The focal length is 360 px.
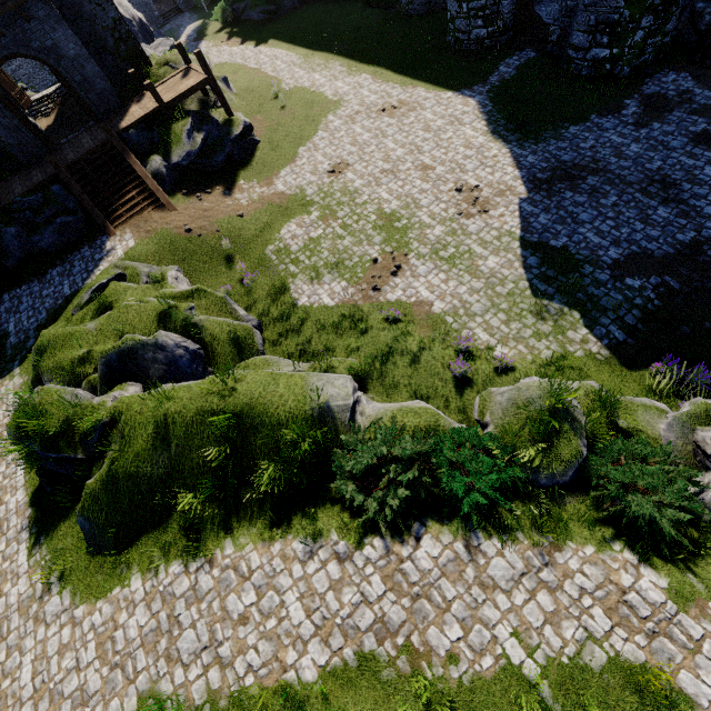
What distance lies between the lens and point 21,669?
7.68m

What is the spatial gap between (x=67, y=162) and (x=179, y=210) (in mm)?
6173

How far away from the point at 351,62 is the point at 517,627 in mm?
31035

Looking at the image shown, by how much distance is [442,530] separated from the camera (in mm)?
7324

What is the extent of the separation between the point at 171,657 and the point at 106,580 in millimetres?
2627

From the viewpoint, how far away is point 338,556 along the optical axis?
23.8 feet

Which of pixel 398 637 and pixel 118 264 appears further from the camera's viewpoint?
pixel 118 264

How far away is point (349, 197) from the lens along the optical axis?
1723 cm

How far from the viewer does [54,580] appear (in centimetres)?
856

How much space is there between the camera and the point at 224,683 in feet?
21.3

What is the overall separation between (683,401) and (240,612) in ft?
37.7

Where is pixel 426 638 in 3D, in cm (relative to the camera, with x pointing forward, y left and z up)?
(650, -129, -517)

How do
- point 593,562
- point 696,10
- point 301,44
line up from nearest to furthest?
point 593,562 < point 696,10 < point 301,44

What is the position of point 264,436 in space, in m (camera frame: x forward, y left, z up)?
(8.38, 2.13, -1.90)

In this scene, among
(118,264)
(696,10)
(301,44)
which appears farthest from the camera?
(301,44)

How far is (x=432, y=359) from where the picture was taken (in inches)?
449

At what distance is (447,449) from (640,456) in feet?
12.3

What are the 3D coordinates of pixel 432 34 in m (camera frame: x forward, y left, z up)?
(23.77, -5.16, 21.43)

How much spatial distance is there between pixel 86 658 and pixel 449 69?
96.3ft

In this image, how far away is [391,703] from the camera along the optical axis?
609 centimetres

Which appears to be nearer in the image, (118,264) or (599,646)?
(599,646)

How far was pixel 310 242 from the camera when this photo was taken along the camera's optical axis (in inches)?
642

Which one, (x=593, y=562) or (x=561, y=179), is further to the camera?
(x=561, y=179)
